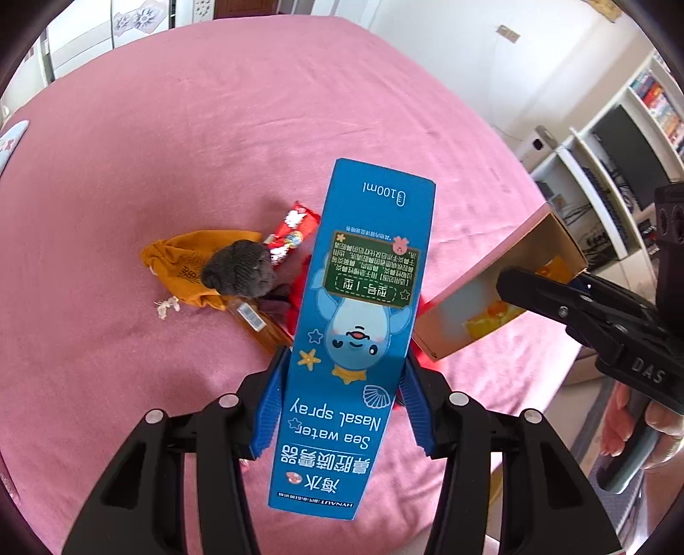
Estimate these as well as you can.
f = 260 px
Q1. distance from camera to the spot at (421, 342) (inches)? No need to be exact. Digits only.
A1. 7

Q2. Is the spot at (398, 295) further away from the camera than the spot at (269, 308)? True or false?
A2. False

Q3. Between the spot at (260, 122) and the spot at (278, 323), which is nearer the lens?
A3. spot at (278, 323)

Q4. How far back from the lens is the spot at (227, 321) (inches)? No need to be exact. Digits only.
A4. 11

